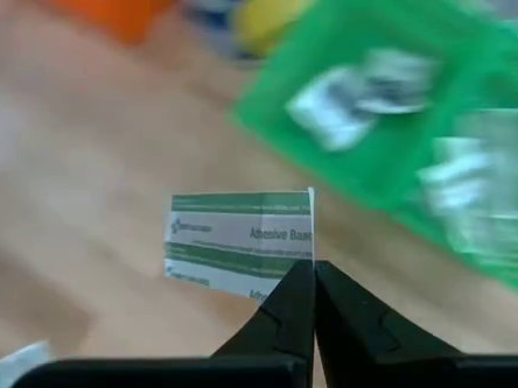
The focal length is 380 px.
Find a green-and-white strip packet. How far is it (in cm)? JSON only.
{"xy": [239, 234], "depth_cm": 13.2}
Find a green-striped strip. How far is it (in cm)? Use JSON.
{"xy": [267, 267], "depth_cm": 12.3}
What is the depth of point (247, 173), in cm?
28.8
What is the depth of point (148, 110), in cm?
29.5
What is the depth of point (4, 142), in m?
0.291
